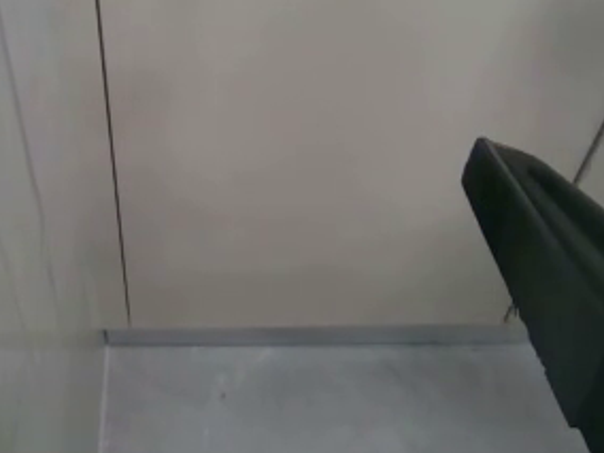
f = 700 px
less depth (the spot at pixel x=490, y=15 vs the spot at pixel x=366, y=186) - The spot at pixel x=490, y=15.
depth to the spot at pixel x=294, y=143 - 0.533 m.
the spot at pixel x=396, y=351 behind the spot at pixel x=571, y=109 (depth) - 0.259 m.
which farther the spot at pixel x=194, y=239 or the spot at pixel x=354, y=317 - The spot at pixel x=354, y=317.
